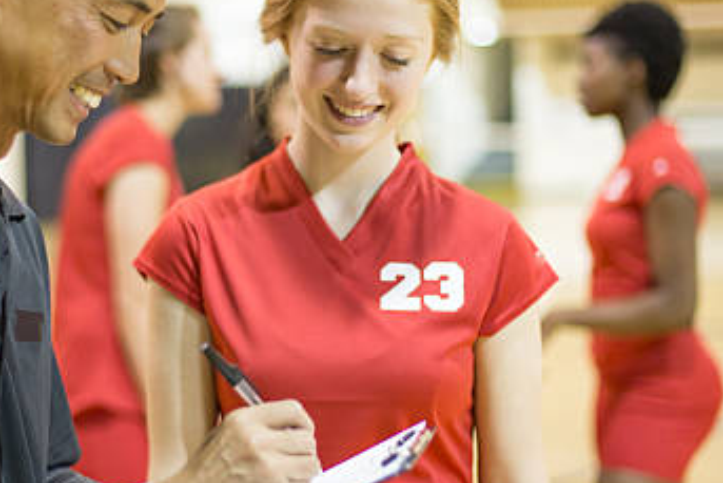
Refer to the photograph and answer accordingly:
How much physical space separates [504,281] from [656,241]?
1.60m

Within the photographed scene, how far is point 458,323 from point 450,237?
0.38 feet

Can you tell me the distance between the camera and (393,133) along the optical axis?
1773 mm

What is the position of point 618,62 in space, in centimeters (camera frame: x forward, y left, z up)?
(349, -65, 46)

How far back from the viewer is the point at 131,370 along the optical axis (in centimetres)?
310

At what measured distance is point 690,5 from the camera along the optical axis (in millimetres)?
23054

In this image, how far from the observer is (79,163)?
322 cm

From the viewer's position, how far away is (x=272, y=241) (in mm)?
1719

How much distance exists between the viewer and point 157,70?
10.9 feet

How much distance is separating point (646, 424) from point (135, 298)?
3.93ft

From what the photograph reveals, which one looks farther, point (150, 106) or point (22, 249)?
point (150, 106)

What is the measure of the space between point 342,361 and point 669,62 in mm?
2128

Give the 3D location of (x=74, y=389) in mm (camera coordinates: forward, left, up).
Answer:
(3145, 671, -346)

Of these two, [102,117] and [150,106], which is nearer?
[150,106]

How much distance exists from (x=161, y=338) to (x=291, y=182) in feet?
0.87

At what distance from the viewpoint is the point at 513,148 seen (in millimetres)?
25371

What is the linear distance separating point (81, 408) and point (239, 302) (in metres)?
1.55

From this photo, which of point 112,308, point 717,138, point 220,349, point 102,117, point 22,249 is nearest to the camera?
point 22,249

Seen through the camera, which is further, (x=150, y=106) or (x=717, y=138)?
(x=717, y=138)

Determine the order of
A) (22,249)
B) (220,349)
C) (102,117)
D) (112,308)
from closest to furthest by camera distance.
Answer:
(22,249)
(220,349)
(112,308)
(102,117)

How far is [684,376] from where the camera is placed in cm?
322

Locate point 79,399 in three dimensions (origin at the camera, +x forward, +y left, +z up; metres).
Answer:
(3.12, 0.66, -0.37)

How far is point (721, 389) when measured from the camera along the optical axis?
331cm
